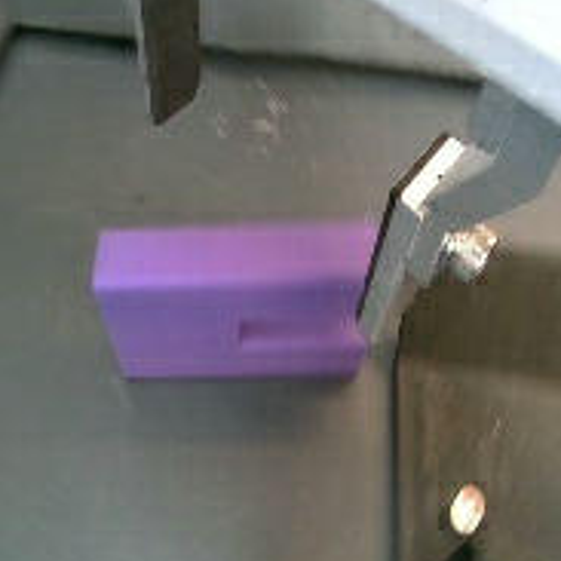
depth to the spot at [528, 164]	10cm.
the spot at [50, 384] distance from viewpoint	20cm.
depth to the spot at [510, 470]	19cm.
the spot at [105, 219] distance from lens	24cm.
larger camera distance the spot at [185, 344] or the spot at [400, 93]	The spot at [400, 93].
